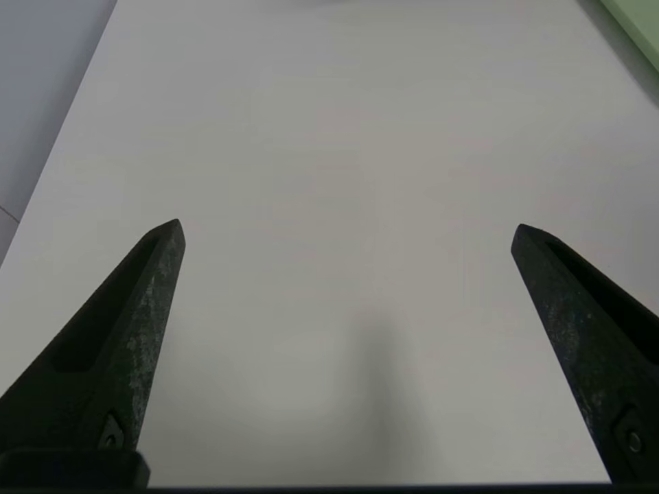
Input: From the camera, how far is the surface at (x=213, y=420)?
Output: Relative to the camera, the surface at (x=213, y=420) sits at a depth of 199 millimetres.
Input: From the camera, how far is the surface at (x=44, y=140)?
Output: Relative to the camera, the surface at (x=44, y=140) sits at a depth of 351 millimetres.
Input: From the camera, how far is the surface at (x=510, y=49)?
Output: Relative to the camera, the surface at (x=510, y=49) sits at a depth of 314 millimetres.
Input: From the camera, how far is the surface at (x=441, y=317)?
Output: Relative to the camera, the surface at (x=441, y=317) sits at a depth of 210 millimetres.
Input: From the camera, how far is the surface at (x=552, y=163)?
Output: Relative to the camera, the surface at (x=552, y=163) sits at a depth of 251 millimetres.
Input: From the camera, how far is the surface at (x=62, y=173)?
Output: Relative to the camera, the surface at (x=62, y=173) sits at a depth of 320 millimetres.
